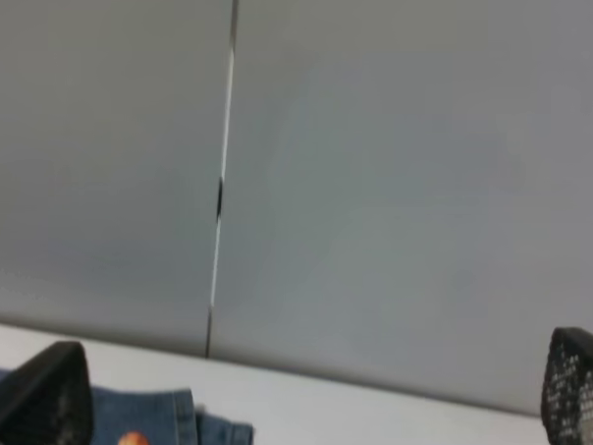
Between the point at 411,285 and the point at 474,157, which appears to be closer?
the point at 474,157

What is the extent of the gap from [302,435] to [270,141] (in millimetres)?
307

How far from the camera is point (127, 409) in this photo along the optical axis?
1.876 feet

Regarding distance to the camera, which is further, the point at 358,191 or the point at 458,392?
the point at 458,392

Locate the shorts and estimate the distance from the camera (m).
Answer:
(153, 431), 0.561 m

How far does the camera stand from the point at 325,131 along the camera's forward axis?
1.420 ft

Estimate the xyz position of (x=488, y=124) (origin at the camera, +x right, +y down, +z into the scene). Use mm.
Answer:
(133, -68, 416)

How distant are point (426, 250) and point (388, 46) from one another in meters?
0.190

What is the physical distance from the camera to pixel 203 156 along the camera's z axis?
459mm

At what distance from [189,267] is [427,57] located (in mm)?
287

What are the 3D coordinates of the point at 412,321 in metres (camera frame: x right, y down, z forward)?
(0.112, 0.095, 0.574)

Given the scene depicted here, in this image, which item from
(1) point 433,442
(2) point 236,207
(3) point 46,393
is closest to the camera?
(3) point 46,393

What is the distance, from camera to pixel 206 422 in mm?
580

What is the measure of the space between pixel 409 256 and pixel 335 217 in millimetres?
78

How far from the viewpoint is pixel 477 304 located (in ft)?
1.795

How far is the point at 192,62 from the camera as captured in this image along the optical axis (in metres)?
0.403

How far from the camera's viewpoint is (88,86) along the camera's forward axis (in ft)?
1.392

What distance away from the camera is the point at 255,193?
0.480 metres
